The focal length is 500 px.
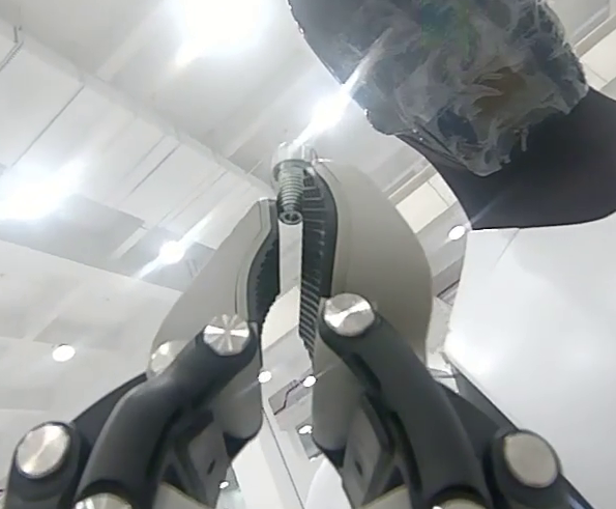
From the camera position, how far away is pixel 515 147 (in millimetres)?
338

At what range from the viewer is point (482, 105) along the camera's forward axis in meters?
0.327

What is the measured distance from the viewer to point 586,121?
326 mm

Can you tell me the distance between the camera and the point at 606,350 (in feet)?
0.827

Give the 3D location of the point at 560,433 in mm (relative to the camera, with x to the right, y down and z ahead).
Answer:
(126, 87, 261)

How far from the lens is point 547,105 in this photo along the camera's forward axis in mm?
324

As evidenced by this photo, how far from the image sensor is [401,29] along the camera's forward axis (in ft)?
1.051

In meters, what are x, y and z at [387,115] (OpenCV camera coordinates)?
(0.064, -0.103, 0.365)

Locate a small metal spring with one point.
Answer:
(290, 190)

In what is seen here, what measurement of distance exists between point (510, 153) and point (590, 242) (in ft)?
0.291

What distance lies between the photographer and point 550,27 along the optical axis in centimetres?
31.3

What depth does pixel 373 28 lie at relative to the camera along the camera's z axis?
0.325 metres
